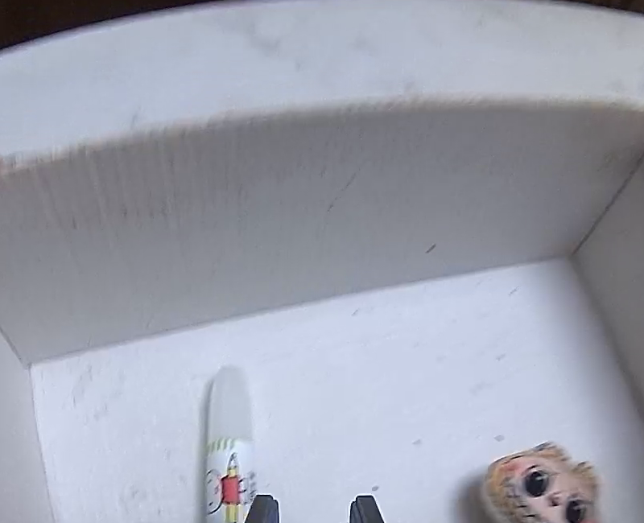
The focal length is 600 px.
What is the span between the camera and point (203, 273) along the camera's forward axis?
0.751ft

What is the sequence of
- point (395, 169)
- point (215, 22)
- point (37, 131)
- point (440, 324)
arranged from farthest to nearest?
point (215, 22), point (37, 131), point (440, 324), point (395, 169)

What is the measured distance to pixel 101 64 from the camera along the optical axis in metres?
0.357

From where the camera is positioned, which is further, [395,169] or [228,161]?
[395,169]

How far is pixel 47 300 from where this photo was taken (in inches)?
8.14

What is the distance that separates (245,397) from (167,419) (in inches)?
1.30

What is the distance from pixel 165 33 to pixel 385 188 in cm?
24.2

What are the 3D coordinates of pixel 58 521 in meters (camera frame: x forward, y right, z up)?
(0.201, -0.103, -0.097)

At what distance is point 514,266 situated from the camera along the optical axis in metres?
0.300

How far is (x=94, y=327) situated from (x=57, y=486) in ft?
0.216

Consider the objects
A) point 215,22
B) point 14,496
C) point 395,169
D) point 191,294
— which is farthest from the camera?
point 215,22

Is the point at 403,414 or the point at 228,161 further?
the point at 403,414

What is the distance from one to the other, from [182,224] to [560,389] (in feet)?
0.608

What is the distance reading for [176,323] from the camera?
0.250 m

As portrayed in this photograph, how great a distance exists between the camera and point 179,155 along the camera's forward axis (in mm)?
181

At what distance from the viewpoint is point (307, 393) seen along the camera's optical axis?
0.813 feet

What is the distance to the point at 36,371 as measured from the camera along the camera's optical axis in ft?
0.770

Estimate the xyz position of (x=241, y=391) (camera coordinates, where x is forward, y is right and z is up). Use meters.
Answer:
(0.242, -0.033, -0.053)

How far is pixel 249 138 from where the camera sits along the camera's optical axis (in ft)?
0.608

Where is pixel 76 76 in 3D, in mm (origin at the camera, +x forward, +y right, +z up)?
(349, -153, 123)

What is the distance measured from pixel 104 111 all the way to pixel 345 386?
0.214 metres

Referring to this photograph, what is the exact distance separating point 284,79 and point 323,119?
19.1cm
